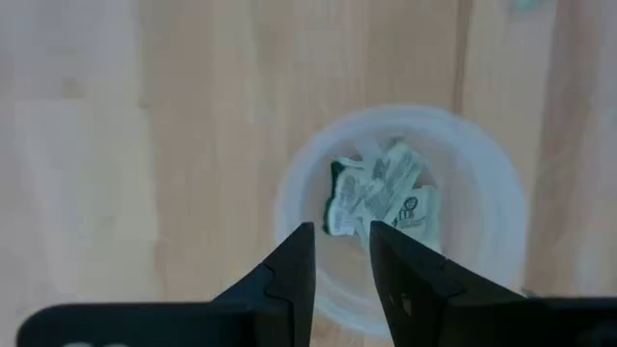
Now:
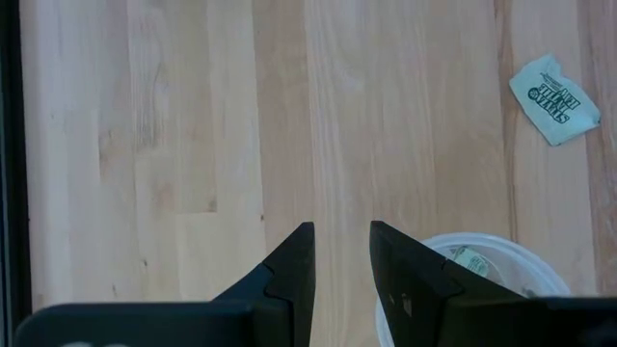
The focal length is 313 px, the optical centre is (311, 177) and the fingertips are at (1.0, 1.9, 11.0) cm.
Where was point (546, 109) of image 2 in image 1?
out of view
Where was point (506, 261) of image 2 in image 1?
[444, 151]
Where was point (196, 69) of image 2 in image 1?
out of view
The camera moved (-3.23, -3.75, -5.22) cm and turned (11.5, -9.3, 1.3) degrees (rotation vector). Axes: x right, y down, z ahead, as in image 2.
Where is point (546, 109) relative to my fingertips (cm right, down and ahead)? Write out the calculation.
In image 1: out of view, so can't triangulate
Depth ≈ 20.8 cm
Right of the camera ≈ 15.8 cm
Down from the camera ≈ -4.6 cm
From the fingertips = (right, down, depth) − fingertips = (15.8, -4.6, 20.8) − (1.0, 1.9, 11.0) = (14.8, -6.5, 9.8) cm
Between the fingers? no
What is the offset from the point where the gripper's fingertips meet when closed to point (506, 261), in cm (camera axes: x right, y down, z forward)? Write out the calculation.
In image 1: (444, 151)
Lens distortion: small
With the camera's turn undone = (444, 151) rotated by (-11.5, 9.3, -1.3) degrees = (510, 211)
Disparity in y = 211 − 261 = -50 px
Pixels from centre = 211 − 177 = 34 px
Depth = (focal length × move down − pixels from centre × move ahead) / disparity = (313 × (-3.75) − 34 × (-5.22)) / (-50) = (-1173.75 − (-177.48)) / (-50) = -996.27 / (-50) = 19.9 cm
Right of the camera ≈ 12.6 cm
Down from the camera ≈ 5.4 cm
From the fingertips = (right, down, depth) − fingertips = (12.6, 5.4, 19.9) − (1.0, 1.9, 11.0) = (11.6, 3.5, 8.9) cm
Between the fingers? no
